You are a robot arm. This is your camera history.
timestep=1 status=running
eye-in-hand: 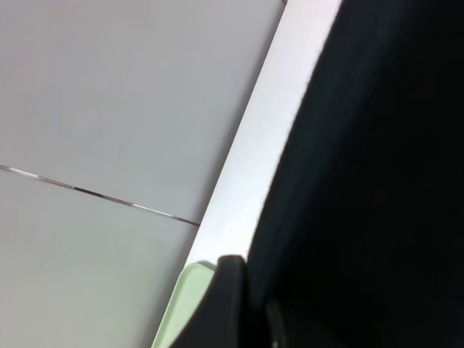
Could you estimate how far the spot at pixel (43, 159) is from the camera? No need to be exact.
595 mm

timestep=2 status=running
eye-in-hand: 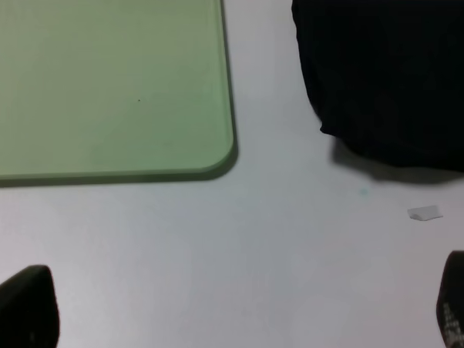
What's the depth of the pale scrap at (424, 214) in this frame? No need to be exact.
409 mm

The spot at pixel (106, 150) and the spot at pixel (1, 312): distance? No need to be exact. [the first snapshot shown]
249 mm

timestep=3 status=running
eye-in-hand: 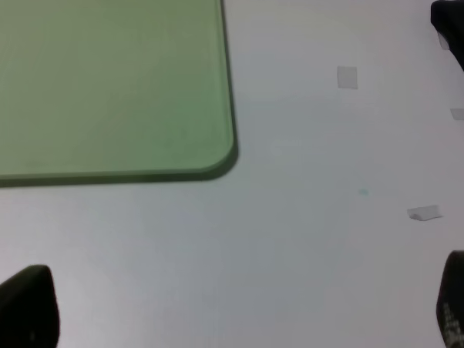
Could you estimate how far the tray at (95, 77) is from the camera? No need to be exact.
462 mm

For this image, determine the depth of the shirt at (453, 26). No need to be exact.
495 mm

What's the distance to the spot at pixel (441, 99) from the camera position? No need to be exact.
478 mm

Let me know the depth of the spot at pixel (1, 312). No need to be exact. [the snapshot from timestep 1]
607 mm

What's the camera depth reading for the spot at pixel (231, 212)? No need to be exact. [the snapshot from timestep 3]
400 mm

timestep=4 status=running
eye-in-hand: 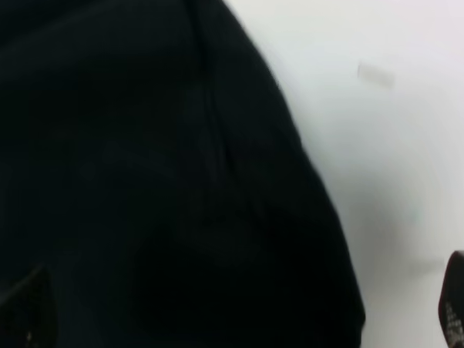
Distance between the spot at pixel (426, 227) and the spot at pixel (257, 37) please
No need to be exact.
179 mm

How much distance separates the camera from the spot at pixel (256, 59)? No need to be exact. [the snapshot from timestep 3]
493 mm

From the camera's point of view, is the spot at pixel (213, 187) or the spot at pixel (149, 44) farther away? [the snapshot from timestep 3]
the spot at pixel (149, 44)

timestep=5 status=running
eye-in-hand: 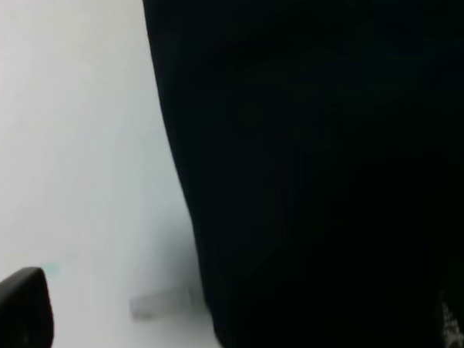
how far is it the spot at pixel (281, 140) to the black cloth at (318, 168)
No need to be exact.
21 mm

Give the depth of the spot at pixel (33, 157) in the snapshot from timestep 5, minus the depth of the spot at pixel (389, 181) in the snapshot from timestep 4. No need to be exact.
-124 mm

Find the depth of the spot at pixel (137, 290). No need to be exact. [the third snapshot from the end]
360 mm

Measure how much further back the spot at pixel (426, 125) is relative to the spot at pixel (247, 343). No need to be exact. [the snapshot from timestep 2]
86 mm

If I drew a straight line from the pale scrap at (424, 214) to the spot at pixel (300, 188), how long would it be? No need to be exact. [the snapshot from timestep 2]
107 mm

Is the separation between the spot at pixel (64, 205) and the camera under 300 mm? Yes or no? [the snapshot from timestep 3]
no

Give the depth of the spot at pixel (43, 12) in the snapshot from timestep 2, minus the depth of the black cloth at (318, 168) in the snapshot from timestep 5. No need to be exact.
293 mm

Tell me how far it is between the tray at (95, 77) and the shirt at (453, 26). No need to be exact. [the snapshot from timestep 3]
370 mm

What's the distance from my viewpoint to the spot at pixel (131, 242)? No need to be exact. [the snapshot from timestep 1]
729 mm

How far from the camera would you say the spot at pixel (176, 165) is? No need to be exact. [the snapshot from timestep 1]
751 mm

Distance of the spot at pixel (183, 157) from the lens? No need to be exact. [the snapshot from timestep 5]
215 mm

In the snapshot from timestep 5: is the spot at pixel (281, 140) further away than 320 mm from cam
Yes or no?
no

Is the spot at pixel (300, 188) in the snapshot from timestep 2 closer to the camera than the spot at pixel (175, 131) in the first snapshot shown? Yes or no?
yes

